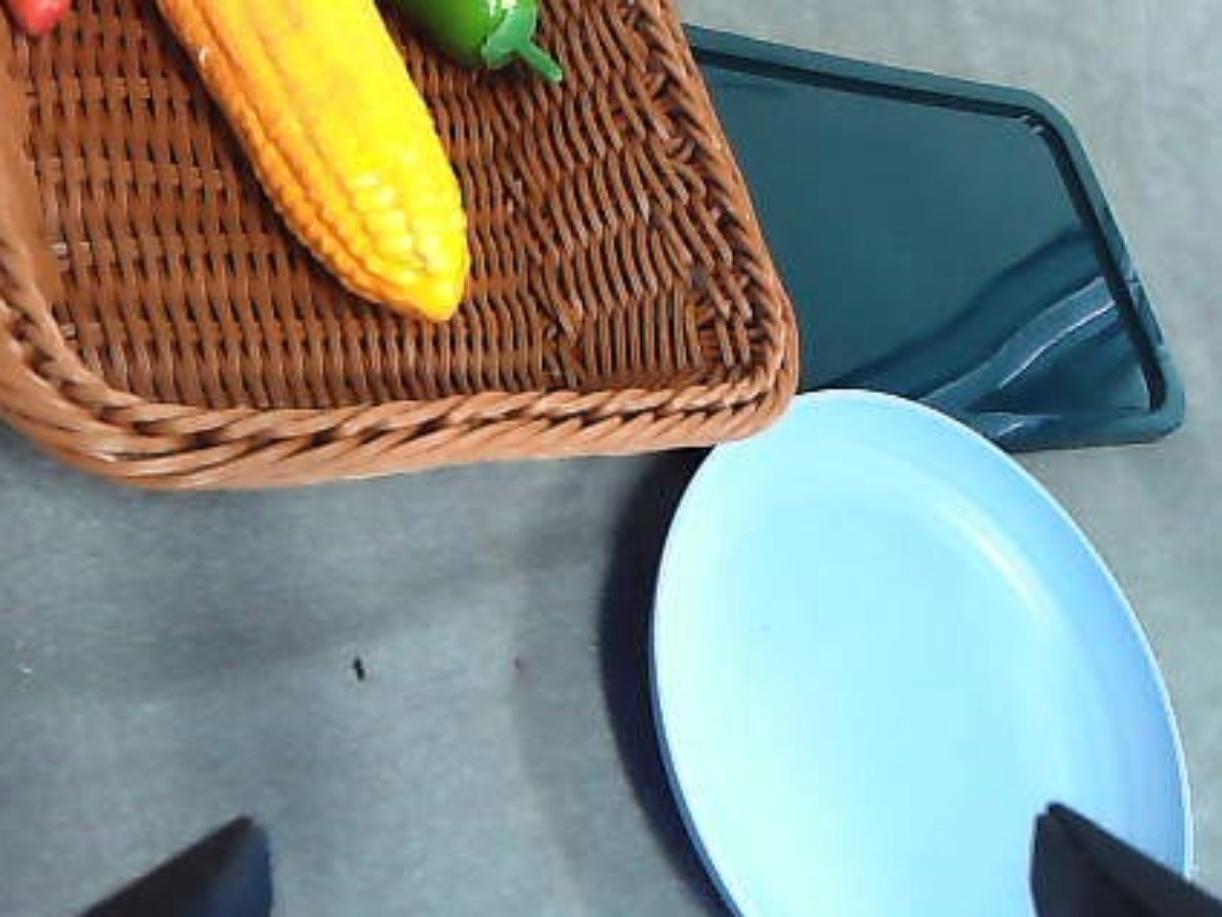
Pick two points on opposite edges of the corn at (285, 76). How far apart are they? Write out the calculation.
True size ~ 4.2 cm
Opposite edges: (226, 109), (386, 23)
Size in pixels = sqrt((386 - 226)**2 + (109 - 23)**2) = 182 px
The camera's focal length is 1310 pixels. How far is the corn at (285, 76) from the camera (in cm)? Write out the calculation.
Depth = focal length * true size / size in pixels = 1310 * 4.2 / 182 = 30.2 cm
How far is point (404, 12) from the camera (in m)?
0.367
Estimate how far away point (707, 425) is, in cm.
31.3
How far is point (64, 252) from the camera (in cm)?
29.7
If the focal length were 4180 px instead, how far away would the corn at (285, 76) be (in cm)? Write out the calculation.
Depth = focal length * true size / size in pixels = 4180 * 4.2 / 182 = 96.5 cm
